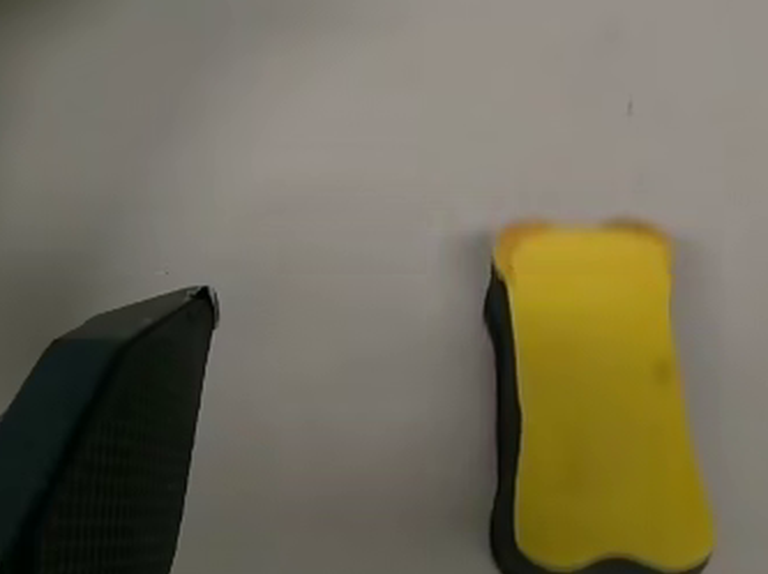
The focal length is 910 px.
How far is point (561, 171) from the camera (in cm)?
21.2
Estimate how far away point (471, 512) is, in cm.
18.2
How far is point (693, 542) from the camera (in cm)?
17.0
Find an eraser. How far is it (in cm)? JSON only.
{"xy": [593, 402], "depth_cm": 17.9}
